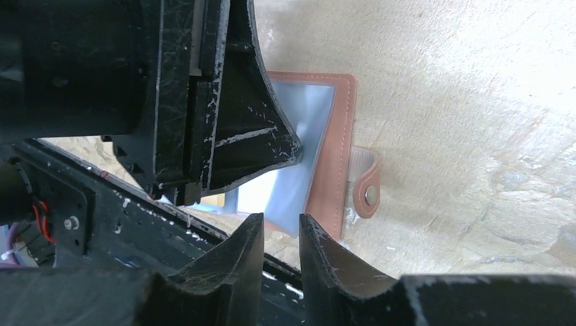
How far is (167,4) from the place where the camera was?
95 mm

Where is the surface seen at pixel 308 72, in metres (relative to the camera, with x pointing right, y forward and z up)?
(0.012, 0.200, 0.055)

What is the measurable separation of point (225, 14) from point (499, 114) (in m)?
0.138

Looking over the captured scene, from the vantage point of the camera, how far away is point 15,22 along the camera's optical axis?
0.083 m

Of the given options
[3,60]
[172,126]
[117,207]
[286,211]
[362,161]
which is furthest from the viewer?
[117,207]

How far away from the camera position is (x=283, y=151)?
186mm

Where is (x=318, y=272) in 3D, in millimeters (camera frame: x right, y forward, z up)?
(7, 81, -27)

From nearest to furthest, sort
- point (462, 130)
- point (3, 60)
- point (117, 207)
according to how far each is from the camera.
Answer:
1. point (3, 60)
2. point (462, 130)
3. point (117, 207)

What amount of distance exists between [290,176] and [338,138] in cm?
4.0

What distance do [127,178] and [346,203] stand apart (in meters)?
0.195

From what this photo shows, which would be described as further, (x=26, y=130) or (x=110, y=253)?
(x=110, y=253)

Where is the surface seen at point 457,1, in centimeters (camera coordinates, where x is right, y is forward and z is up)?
(8.3, 16.2, 7.9)

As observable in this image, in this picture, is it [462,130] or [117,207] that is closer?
[462,130]

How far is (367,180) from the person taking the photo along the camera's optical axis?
0.195 metres

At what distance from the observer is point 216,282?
0.231 feet

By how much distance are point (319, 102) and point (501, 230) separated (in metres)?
0.120

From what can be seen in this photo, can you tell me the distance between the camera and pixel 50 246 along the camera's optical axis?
1.137 ft

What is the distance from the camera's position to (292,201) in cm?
21.7

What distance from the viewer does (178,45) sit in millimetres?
101

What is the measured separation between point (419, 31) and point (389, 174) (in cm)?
7.7

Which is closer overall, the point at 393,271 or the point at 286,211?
the point at 393,271

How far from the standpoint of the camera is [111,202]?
29.5 centimetres

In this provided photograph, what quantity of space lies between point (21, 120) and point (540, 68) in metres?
0.204
